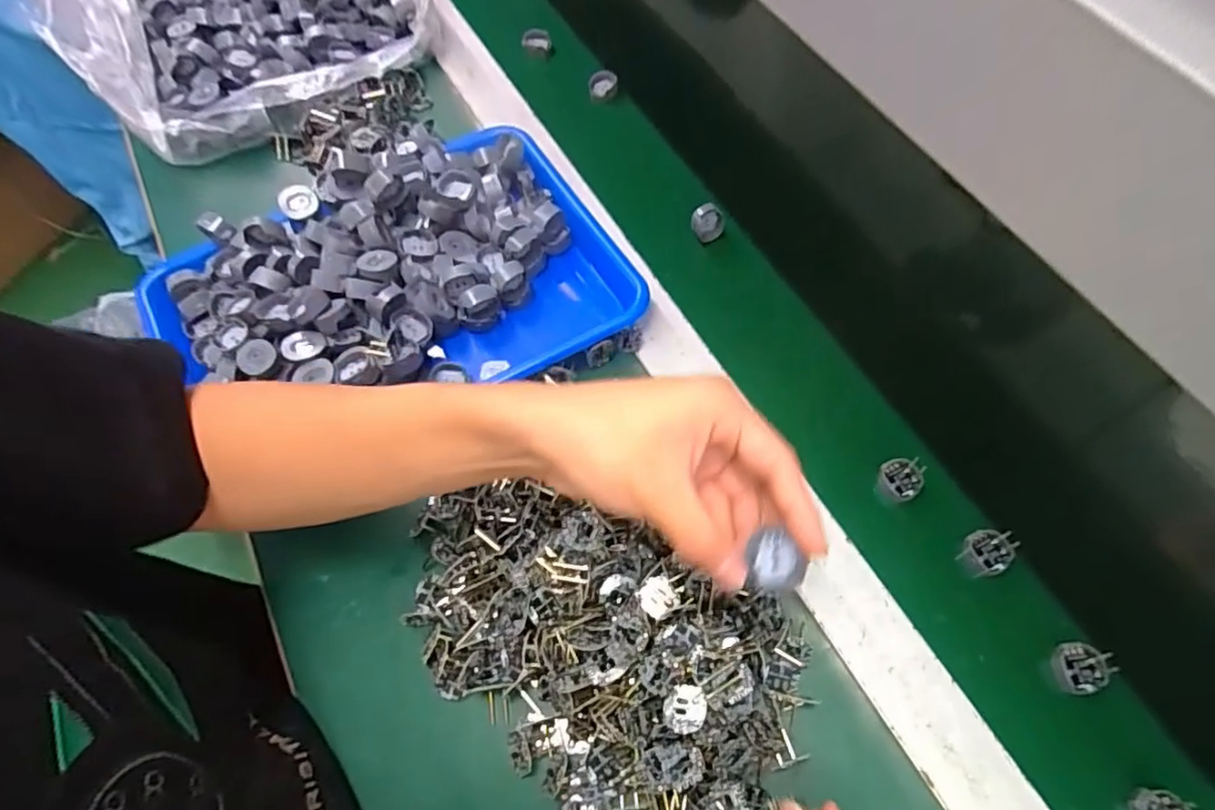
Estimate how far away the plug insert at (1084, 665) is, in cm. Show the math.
Edges: (1049, 669), (1119, 669)
True size ≈ 4.2 cm
Size in the image = 1119 − 1049 = 70 px
Focal length ≈ 610 px
Depth = focal length × true size / size in the image = 610 × 4.2 / 70 = 36.6 cm
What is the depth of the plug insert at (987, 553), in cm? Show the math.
Edges: (956, 554), (1017, 554)
True size ≈ 4.0 cm
Size in the image = 1017 − 956 = 61 px
Depth = focal length × true size / size in the image = 610 × 4.0 / 61 = 40.0 cm
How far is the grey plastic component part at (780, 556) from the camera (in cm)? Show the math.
Edges: (776, 526), (776, 594)
True size ≈ 3.1 cm
Size in the image = 594 − 526 = 68 px
Depth = focal length × true size / size in the image = 610 × 3.1 / 68 = 27.8 cm
